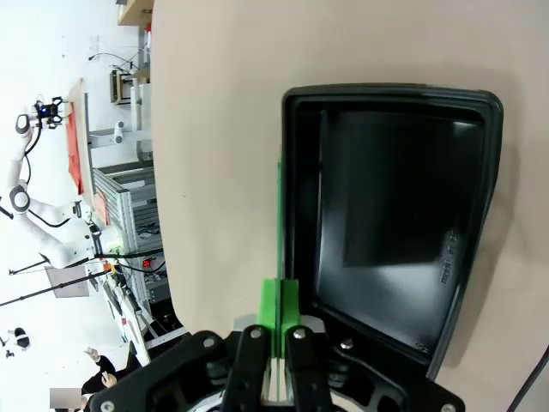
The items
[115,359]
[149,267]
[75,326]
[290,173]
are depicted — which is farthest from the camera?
[115,359]

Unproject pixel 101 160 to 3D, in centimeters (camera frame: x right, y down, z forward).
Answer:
(-150.5, -46.9, 237.0)

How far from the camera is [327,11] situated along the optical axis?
185 mm

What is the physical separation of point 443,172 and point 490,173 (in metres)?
0.042

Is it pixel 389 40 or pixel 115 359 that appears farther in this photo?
pixel 115 359

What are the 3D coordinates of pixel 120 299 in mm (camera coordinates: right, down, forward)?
(-899, 498, 1604)

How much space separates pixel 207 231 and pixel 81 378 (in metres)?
3.685

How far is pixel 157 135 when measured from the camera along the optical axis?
17.62 inches

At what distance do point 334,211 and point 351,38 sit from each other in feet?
0.411

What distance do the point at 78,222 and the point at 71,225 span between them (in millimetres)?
93

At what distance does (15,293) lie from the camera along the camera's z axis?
2.081m

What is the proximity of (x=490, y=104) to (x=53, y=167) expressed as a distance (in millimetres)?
2983

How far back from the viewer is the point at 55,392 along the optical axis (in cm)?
187.6

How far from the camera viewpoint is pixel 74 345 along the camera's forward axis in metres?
2.597

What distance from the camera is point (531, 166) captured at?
0.116 metres

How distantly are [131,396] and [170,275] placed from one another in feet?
1.600

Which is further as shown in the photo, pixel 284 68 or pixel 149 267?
pixel 149 267

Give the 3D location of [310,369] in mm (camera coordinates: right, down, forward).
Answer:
(11, 48, 87)

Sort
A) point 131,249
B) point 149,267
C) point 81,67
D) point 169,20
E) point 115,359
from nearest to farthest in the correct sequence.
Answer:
point 169,20 < point 131,249 < point 149,267 < point 81,67 < point 115,359

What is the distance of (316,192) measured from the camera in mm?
228

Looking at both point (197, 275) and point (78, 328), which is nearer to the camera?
point (197, 275)

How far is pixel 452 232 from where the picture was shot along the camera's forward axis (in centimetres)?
15.8

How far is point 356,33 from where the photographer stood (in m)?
0.175
